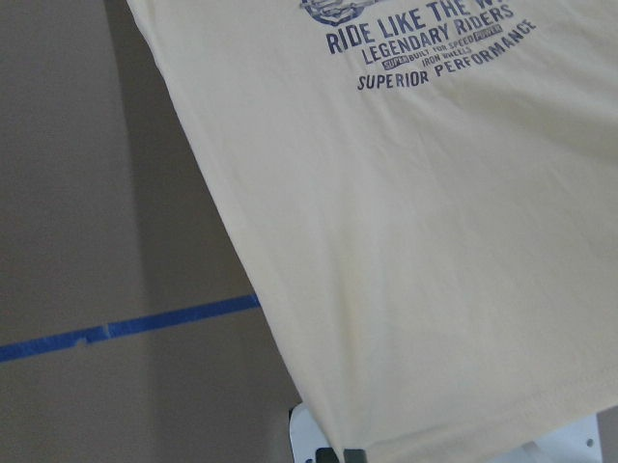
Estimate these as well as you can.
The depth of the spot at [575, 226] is 0.317 meters.
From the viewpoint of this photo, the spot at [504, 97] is 0.323 meters away.
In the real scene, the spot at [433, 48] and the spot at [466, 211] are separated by 0.130 meters, point to point.
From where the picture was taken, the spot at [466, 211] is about 0.301 meters away.
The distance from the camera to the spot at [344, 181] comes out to 0.294 meters.
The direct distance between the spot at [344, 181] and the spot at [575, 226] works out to 0.170 meters.
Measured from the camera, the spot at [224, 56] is 0.312 meters away.
